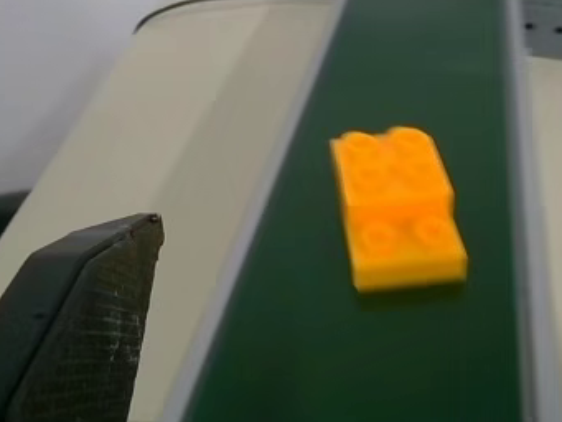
I'm curious how wide the block is. (Unit: mm)
~32 millimetres
The block — depth, in mm?
~186 millimetres
